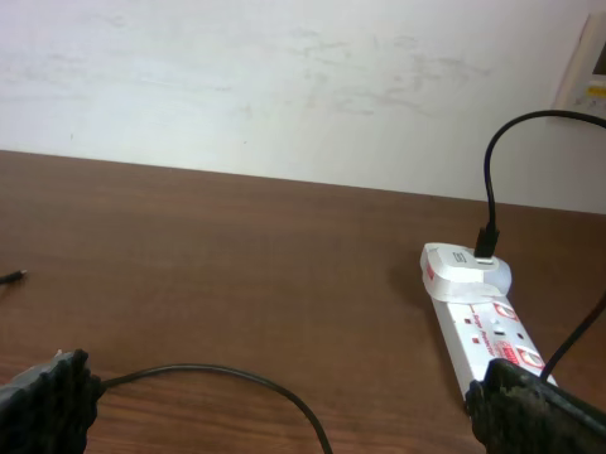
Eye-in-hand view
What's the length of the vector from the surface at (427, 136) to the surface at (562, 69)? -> approx 185mm
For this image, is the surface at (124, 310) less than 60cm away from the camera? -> yep
